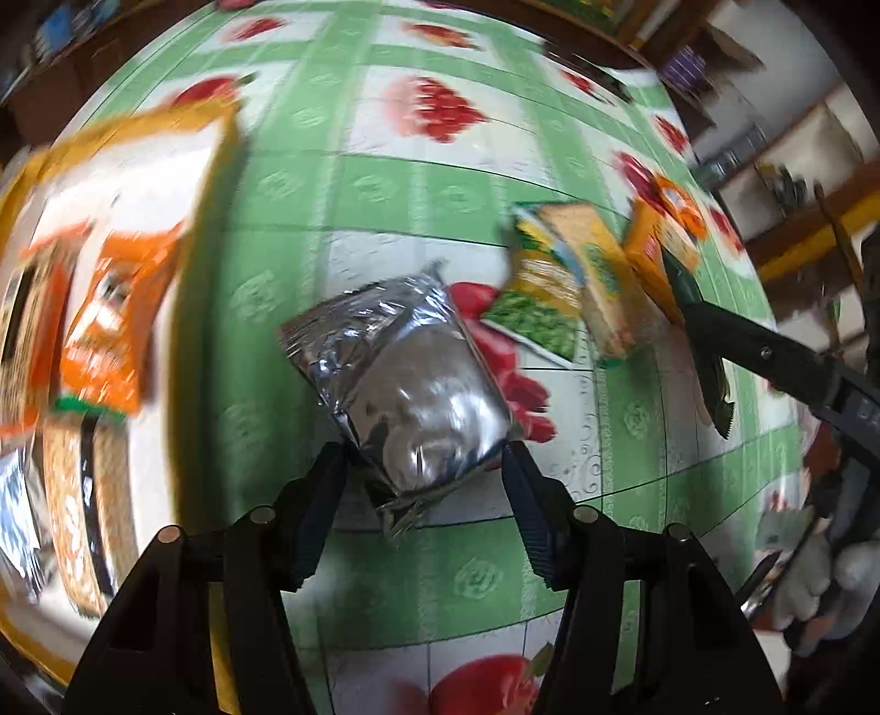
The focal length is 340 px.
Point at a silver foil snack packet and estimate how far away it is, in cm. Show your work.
Pixel: (407, 380)
Opposite edges: (352, 290), (464, 480)
Size in pixels = √((464 − 352)² + (480 − 290)²) = 221 px
Physical size ≈ 7.5 cm
Distance = focal length × physical size / size in pixels = 340 × 7.5 / 221 = 11.5 cm
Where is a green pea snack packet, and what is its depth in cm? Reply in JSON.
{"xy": [545, 297], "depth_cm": 16.0}
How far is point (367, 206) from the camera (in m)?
0.16
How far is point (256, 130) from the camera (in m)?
0.16
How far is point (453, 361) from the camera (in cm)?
11.2
